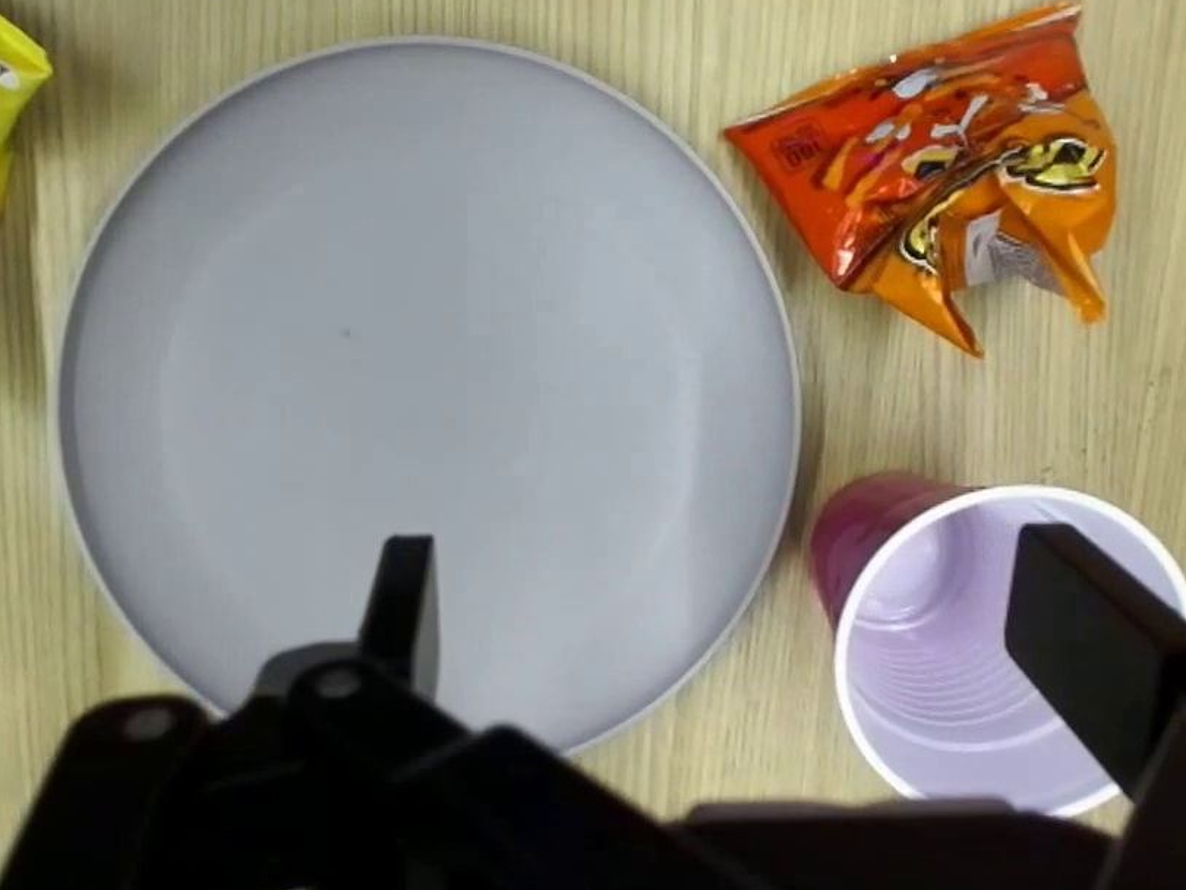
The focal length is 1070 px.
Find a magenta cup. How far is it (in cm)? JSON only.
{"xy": [959, 732], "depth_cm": 32.4}
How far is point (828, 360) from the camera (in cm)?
38.5
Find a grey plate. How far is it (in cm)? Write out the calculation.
Position in the image: (426, 330)
Edges: (63, 341), (796, 428)
Size in pixels = sqrt((796 - 63)^2 + (428 - 341)^2) = 738 px
Real size ≈ 26.3 cm
Distance = focal length * real size / size in pixels = 1070 * 26.3 / 738 = 38.1 cm
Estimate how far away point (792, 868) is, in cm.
8.7
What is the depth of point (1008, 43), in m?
0.345
